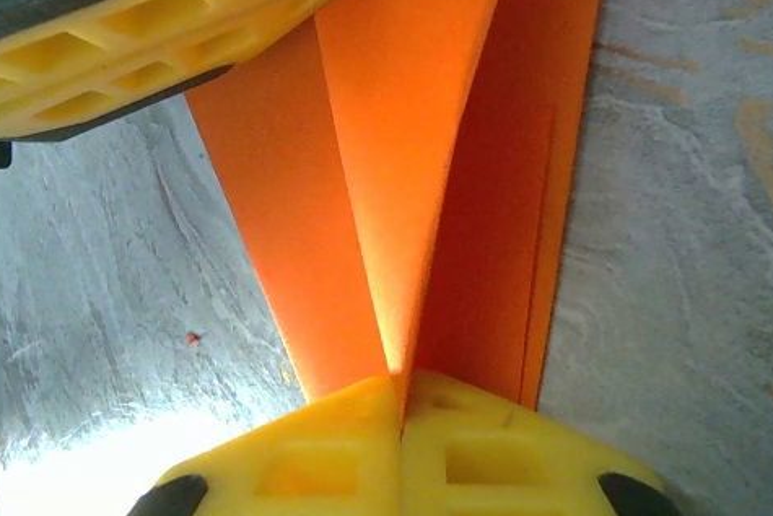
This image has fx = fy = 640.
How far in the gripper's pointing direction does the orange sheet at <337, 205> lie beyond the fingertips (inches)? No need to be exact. I'd say 1 in.
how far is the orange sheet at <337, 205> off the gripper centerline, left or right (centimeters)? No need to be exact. Looks like 1 cm to the left.
